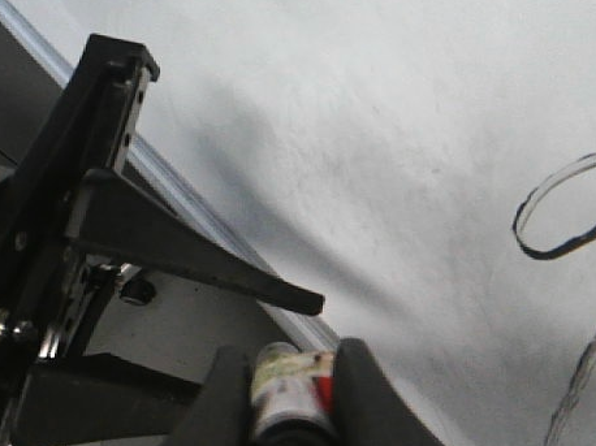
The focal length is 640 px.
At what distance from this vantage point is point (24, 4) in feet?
1.48

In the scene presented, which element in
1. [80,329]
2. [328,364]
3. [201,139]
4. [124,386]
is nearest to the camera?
[328,364]

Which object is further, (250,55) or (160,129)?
(160,129)

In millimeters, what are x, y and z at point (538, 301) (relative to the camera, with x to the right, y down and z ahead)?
(77, 25, 207)

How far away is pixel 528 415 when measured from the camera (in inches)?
8.62

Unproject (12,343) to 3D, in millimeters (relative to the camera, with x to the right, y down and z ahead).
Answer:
(-79, 33, 175)

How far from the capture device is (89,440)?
17.2 centimetres

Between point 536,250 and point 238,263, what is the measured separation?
9.4 cm

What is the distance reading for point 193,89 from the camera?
1.049 ft

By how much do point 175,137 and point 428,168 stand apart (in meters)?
0.17

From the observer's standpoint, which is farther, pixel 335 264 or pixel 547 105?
pixel 335 264

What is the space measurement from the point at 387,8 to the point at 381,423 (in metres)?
0.17

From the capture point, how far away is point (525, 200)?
0.659 ft

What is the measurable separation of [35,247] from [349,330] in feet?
0.45

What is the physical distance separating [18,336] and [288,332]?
143mm

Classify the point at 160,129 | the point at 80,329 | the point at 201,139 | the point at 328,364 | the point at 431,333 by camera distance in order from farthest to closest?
the point at 160,129
the point at 201,139
the point at 431,333
the point at 80,329
the point at 328,364

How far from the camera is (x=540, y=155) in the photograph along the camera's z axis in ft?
0.64

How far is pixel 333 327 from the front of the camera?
0.28 m

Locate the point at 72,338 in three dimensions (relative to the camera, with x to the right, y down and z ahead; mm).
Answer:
(-73, 38, 206)

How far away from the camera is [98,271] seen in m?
0.22

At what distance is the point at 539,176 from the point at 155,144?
0.23 metres

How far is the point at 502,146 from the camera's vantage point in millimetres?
202

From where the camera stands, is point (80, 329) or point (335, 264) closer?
point (80, 329)
